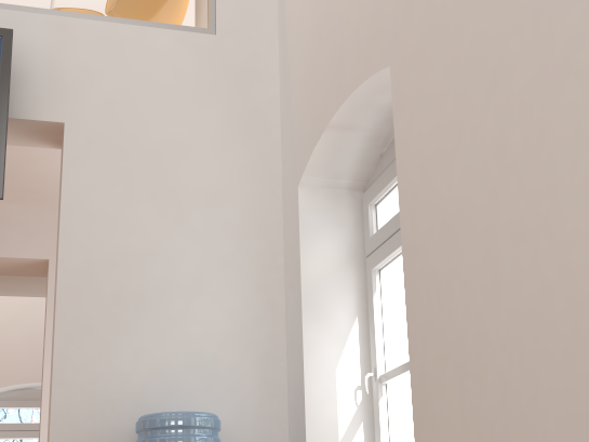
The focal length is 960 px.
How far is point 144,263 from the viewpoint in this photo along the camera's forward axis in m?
4.78

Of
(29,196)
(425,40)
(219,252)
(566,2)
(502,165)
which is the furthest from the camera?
(29,196)

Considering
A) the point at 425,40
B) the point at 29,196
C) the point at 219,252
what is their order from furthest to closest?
the point at 29,196
the point at 219,252
the point at 425,40

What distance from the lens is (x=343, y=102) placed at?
13.6 feet

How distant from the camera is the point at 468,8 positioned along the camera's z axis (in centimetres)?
295

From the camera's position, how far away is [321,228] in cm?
475

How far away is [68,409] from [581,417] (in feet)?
9.41

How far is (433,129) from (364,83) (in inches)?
32.1

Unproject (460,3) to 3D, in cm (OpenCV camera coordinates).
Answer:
(52, -68, 301)

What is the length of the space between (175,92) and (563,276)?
10.5 ft

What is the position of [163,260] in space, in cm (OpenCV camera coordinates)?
(-65, 20, 481)

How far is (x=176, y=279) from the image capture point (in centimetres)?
480

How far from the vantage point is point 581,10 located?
2307mm

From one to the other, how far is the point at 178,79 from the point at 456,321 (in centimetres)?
272

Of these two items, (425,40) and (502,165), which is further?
(425,40)

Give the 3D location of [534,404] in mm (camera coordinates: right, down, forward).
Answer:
(613, 470, 2410)

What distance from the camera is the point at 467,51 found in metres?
2.94

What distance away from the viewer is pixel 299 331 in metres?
4.60

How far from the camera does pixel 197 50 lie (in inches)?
206

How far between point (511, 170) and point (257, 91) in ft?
9.24

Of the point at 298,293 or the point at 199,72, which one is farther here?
the point at 199,72

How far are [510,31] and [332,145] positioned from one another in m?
1.92
